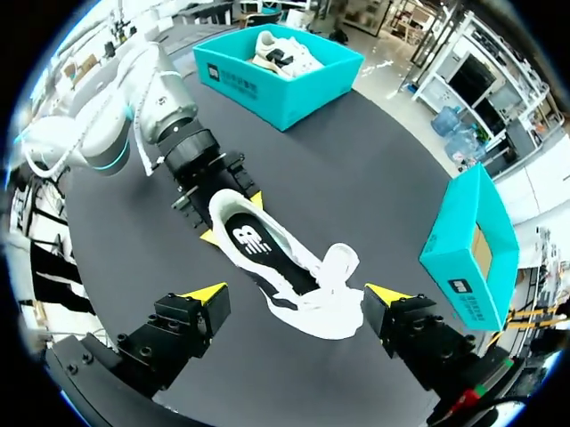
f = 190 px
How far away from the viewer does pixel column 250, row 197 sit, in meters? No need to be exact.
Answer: That's 0.27 m.
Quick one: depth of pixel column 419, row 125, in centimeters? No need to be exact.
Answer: It's about 164 cm away.
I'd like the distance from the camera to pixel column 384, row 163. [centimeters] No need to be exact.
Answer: 40 cm from the camera.
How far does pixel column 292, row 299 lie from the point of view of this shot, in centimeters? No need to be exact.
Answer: The depth is 21 cm.
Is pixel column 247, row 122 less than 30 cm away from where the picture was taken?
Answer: no
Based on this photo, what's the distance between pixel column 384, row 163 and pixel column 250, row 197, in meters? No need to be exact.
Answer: About 0.32 m, straight-line.
